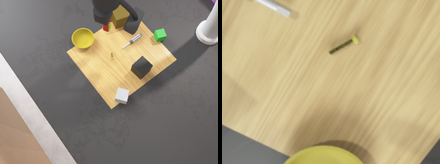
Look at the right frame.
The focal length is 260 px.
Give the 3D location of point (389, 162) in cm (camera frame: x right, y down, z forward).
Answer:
(5.0, 7.0, 23.7)

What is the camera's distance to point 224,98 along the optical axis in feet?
0.67

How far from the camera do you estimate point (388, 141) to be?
0.23 m

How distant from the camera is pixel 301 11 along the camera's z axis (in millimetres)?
187

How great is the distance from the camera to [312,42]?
195mm

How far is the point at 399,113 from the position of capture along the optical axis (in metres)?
0.22

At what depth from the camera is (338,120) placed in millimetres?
219

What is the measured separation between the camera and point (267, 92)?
20.5cm

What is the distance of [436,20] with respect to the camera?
0.20 metres

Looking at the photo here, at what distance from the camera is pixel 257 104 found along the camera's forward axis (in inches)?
8.19
